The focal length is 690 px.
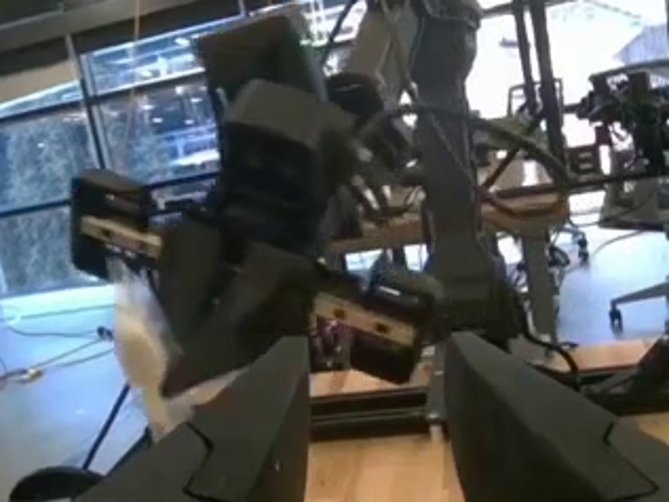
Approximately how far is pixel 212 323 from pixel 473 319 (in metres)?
0.401

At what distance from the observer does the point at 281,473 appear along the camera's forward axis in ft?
0.248

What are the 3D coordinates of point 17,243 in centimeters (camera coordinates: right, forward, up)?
(-233.5, 497.2, 5.4)

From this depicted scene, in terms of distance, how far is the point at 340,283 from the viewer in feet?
1.034

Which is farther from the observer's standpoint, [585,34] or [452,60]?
[585,34]

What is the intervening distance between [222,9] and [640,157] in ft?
10.603

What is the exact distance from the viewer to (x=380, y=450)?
66.4 cm

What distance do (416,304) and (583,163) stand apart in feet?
6.929

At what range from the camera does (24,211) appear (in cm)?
492.9

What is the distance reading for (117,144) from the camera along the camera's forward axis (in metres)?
4.717

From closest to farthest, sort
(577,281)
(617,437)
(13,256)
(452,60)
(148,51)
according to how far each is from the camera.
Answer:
(617,437) → (452,60) → (577,281) → (148,51) → (13,256)

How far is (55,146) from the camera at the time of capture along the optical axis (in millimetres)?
4790

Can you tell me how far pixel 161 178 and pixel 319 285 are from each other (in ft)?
15.040

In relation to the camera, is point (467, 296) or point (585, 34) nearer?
point (467, 296)

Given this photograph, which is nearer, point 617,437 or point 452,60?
point 617,437

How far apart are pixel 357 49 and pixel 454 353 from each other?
16.97 inches

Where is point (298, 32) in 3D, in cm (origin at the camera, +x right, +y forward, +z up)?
(-1.9, 35.2, 11.3)

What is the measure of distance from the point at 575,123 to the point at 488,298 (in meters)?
1.904

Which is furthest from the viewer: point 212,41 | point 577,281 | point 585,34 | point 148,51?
point 148,51

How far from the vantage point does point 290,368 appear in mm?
91

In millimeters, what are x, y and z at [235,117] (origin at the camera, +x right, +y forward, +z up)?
(-44, 298, 59)

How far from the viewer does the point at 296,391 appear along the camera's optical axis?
8.5 centimetres

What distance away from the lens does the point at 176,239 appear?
0.301 m
